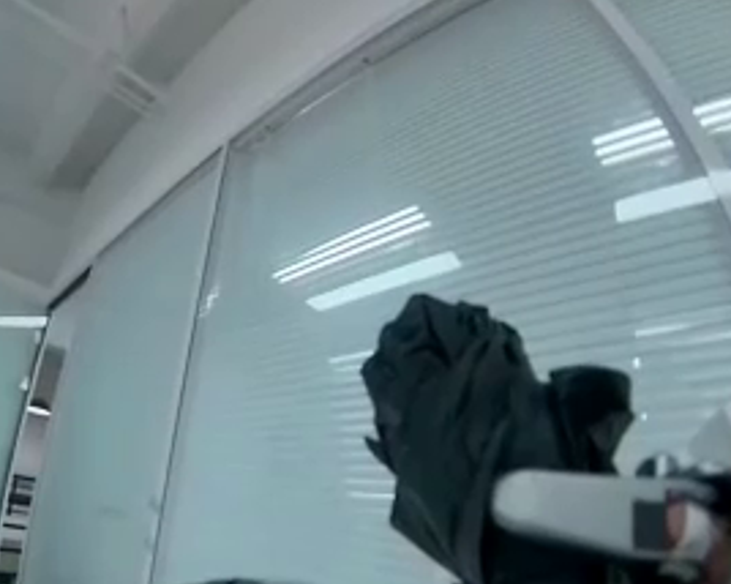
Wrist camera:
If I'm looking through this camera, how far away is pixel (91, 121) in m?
2.30 meters
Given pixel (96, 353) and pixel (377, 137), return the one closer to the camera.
pixel (377, 137)
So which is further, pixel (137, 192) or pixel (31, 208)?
pixel (31, 208)
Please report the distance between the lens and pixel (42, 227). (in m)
2.32 meters
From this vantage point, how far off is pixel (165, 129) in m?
1.91 meters
